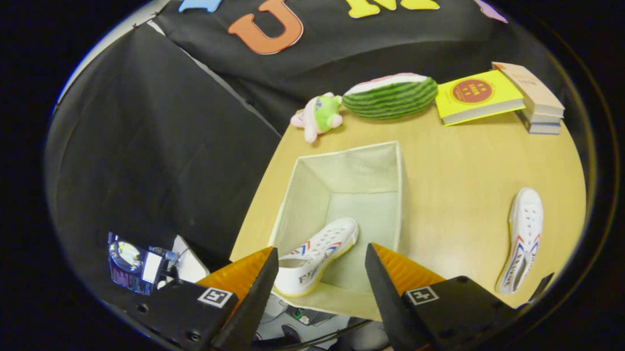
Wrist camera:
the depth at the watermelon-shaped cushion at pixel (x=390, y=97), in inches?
approx. 16.7 in
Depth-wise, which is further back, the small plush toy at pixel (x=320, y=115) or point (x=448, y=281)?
the small plush toy at pixel (x=320, y=115)
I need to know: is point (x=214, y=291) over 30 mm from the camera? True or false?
true
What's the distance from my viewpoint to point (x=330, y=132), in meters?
approx. 0.674 m
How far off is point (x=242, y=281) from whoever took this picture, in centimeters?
approx. 8.7 cm
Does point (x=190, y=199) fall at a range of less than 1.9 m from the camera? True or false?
true
